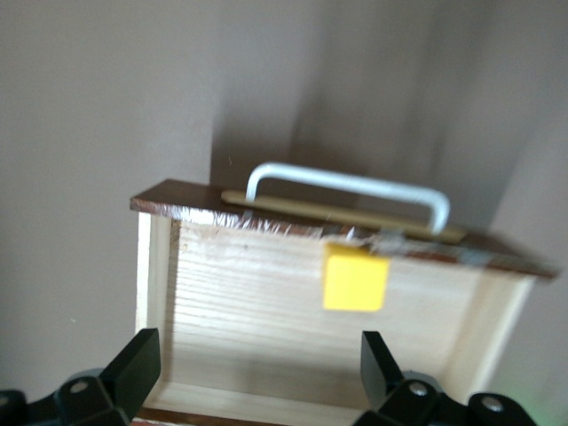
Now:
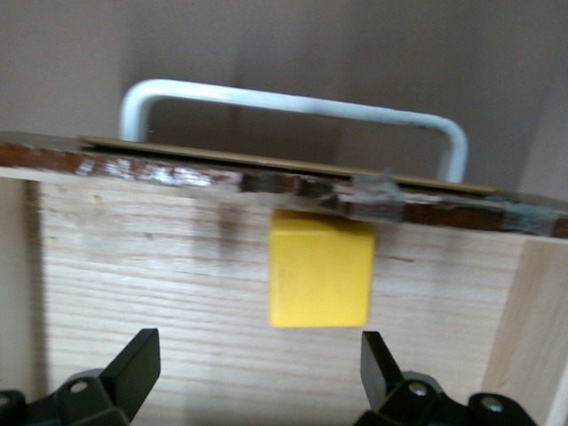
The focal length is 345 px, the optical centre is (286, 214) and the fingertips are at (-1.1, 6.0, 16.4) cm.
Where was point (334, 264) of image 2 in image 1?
[365, 276]
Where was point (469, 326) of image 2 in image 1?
[444, 311]
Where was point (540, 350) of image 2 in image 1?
[485, 329]
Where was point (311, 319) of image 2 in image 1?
[346, 306]
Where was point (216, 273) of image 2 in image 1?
[285, 272]
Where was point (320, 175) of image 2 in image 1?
[363, 227]
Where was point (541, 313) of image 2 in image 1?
[488, 308]
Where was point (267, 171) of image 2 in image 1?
[333, 224]
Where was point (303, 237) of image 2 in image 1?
[348, 261]
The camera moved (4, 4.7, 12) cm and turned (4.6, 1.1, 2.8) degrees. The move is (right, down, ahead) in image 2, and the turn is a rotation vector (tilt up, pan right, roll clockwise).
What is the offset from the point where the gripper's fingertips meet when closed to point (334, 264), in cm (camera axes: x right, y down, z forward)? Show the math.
In image 1: (365, 276)
Lens distortion: small
Without the rotation = (365, 276) rotated by (-4.6, -1.1, -2.8) degrees = (363, 301)
Disparity in y = 301 − 264 = 37 px
Pixels from centre = 301 − 214 = 87 px
Depth = (focal length × move down − pixels from centre × move ahead) ÷ disparity = (345 × 4.7 − 87 × 12) ÷ 37 = (1621.5 − 1044) ÷ 37 = 577.5 ÷ 37 = 15.6 cm
Right of the camera = (x − centre x) × depth ÷ focal length = (334 − 286) × 15.6 ÷ 345 = 2.2 cm
Down from the camera = (y − centre y) × depth ÷ focal length = (264 − 214) × 15.6 ÷ 345 = 2.3 cm
From the fingertips = (right, down, depth) − fingertips = (2.2, 2.3, 15.6) − (-1.1, 6.0, 16.4) = (3.3, -3.7, -0.8) cm
Between the fingers? no
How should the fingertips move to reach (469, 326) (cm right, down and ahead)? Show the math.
In image 1: (444, 311)
Lens distortion: small
Without the rotation = (444, 311) rotated by (-4.6, -1.1, -2.8) degrees = (445, 333)
Disparity in x = 445 − 469 = -24 px
Pixels from centre = 445 − 286 = 159 px
Depth = (focal length × move right − pixels from centre × move ahead) ÷ disparity = (345 × 4 − 159 × 12) ÷ (-24) = (1380 − 1908) ÷ (-24) = -528 ÷ (-24) = 22.0 cm
Right of the camera ≈ 11.8 cm
Down from the camera ≈ 7.3 cm
From the fingertips = (right, down, depth) − fingertips = (11.8, 7.3, 22.0) − (-1.1, 6.0, 16.4) = (12.9, 1.3, 5.6) cm
Between the fingers? no
